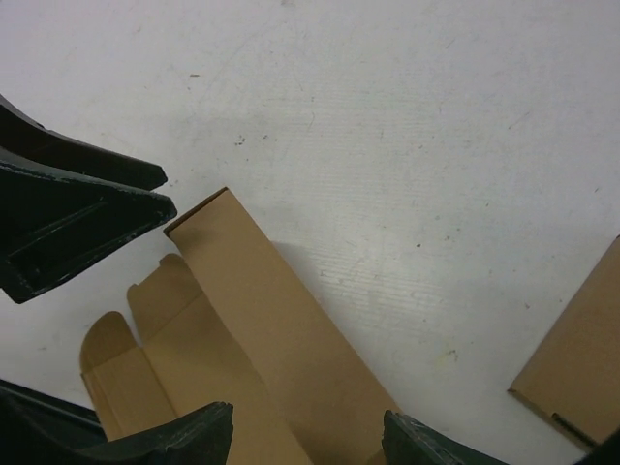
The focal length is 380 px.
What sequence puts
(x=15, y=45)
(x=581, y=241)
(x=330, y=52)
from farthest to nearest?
(x=15, y=45) > (x=330, y=52) > (x=581, y=241)

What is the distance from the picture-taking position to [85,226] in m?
0.163

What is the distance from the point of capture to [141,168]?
0.204m

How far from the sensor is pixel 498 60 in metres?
0.259

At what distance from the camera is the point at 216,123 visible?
0.318 m

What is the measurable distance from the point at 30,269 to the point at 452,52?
0.931 feet

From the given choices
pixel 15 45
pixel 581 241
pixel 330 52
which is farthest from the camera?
pixel 15 45

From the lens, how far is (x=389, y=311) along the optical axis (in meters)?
0.270

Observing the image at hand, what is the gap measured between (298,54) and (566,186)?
212 millimetres

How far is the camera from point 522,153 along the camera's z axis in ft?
0.818

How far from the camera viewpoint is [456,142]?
26.5 cm

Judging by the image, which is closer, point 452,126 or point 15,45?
point 452,126

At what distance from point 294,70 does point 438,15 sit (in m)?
0.111

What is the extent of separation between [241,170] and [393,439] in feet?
0.801

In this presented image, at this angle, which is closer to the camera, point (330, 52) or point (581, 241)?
point (581, 241)

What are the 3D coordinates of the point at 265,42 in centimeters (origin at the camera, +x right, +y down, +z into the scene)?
(-3.4, -15.3, 30.7)

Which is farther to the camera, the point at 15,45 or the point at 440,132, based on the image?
the point at 15,45

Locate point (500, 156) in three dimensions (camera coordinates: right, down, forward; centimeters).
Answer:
(12.9, -5.0, 25.4)

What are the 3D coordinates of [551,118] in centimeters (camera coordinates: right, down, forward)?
(15.9, -7.4, 24.7)

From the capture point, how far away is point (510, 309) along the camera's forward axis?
24.5 cm

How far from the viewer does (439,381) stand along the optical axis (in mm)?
257

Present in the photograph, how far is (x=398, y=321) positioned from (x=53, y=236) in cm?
21.1

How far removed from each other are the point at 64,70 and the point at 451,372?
42.8 cm
